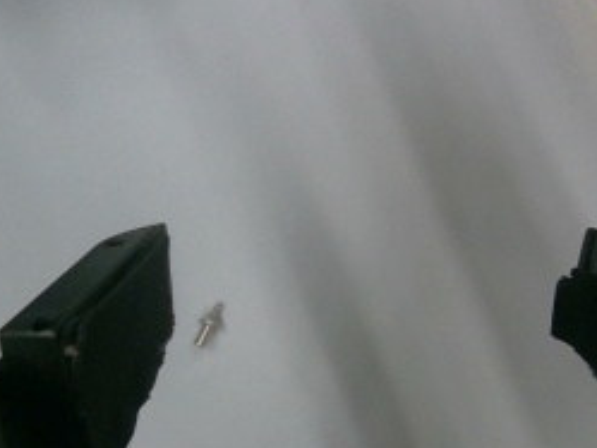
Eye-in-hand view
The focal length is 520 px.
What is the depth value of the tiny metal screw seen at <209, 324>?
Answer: 21.4 cm
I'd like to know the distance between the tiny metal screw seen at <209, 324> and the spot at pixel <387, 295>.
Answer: 7.4 cm
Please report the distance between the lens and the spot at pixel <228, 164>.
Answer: 22.6 cm
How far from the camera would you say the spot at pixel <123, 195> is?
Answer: 22.2 cm
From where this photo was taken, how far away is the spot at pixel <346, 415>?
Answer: 21.0 cm
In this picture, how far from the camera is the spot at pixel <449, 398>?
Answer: 21.3 cm
